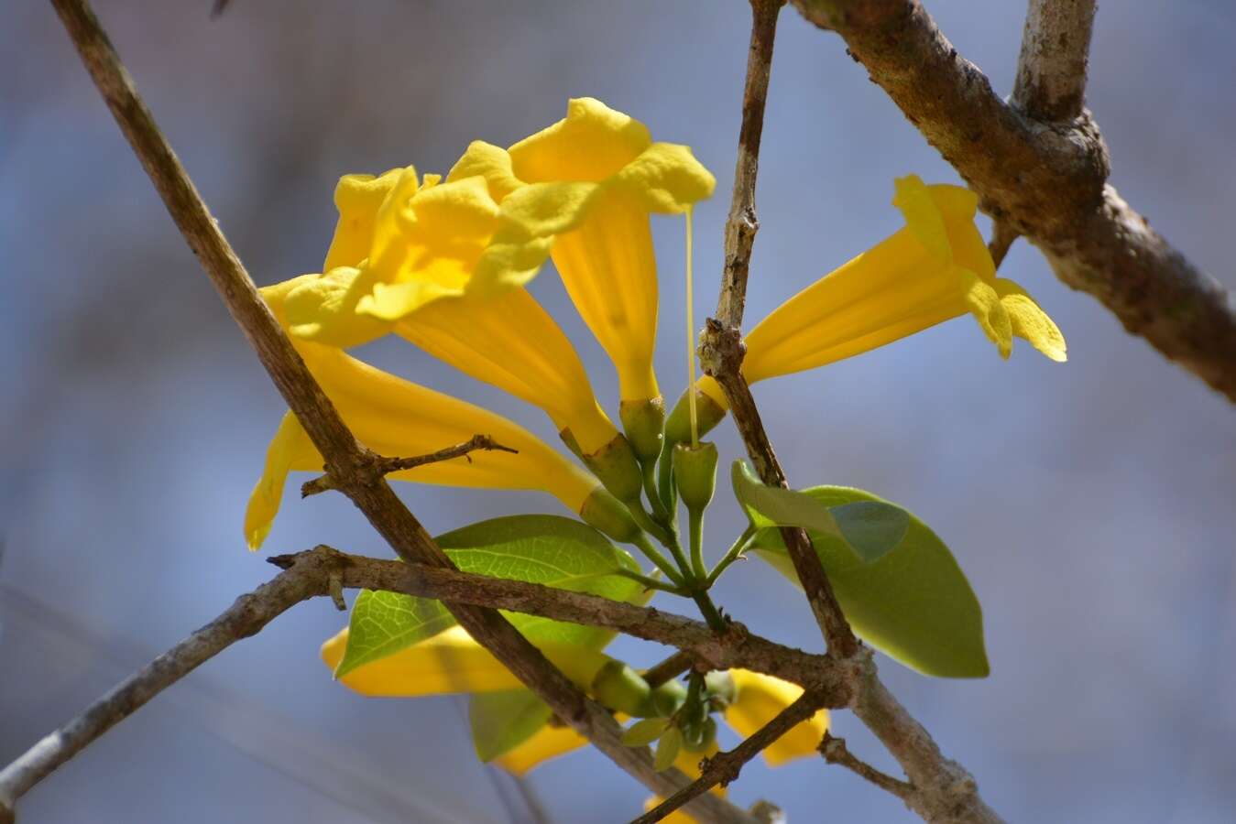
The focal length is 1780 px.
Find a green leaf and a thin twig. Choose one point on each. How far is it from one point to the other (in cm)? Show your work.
Green leaf: pixel (501, 559), depth ≈ 27.5 cm
Thin twig: pixel (414, 462), depth ≈ 24.7 cm
Gap in the image plane ≈ 1.9 cm
Depth gap = 27.5 − 24.7 = 2.8 cm
Total distance = √(gap in the image plane² + depth gap²) = √(1.9² + 2.8²) = 3.4 cm
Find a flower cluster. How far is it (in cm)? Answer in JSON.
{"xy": [523, 352], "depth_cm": 26.9}
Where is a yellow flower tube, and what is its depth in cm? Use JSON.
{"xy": [892, 298], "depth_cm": 26.7}
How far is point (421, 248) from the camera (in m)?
0.24
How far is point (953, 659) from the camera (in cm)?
27.3
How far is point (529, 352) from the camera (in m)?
0.27
